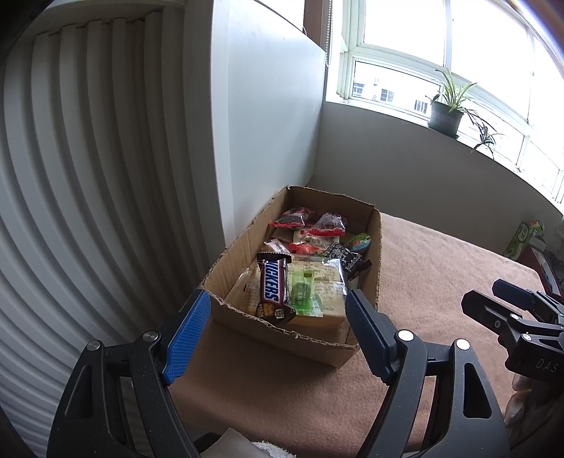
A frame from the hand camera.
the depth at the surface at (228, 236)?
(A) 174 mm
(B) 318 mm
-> B
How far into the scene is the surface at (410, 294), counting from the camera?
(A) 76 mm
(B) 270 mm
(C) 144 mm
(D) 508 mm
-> B
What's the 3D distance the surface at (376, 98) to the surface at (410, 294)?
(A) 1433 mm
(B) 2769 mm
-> A
